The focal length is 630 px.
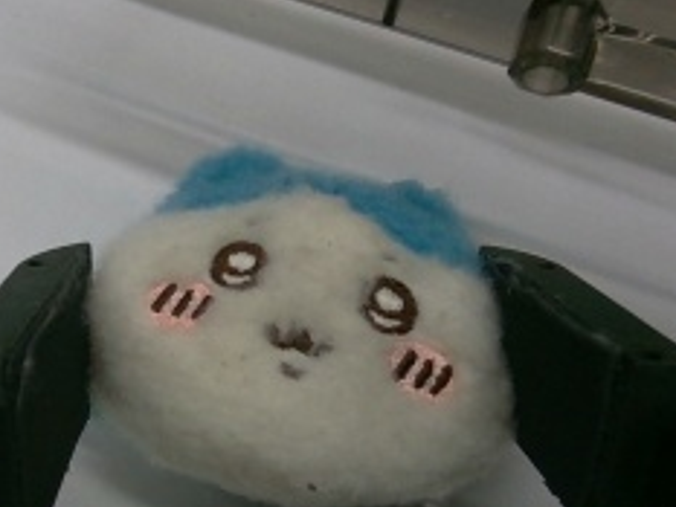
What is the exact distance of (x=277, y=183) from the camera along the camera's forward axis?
0.272 feet

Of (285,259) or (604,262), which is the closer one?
(285,259)

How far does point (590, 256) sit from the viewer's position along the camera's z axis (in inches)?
5.14

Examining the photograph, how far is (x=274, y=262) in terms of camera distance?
7.6 centimetres

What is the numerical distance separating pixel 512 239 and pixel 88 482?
0.091m

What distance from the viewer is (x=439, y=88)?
0.141 meters

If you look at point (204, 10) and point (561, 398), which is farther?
point (204, 10)

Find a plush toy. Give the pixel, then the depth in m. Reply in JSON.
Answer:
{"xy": [300, 337], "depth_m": 0.074}

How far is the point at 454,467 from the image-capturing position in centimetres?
7.7

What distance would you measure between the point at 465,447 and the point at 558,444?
0.010m

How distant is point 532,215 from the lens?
0.434 feet

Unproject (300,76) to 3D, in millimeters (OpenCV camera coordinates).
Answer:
(-9, -39, 139)

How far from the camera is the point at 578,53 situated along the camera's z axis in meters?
0.085

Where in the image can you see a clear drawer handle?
[662, 73]

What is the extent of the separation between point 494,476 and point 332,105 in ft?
0.258

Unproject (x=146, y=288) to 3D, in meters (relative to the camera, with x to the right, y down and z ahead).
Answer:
(-0.024, 0.004, 0.076)

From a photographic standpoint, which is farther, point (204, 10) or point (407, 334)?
point (204, 10)

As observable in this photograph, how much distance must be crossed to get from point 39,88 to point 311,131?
62 mm

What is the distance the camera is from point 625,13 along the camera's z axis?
8.5 cm
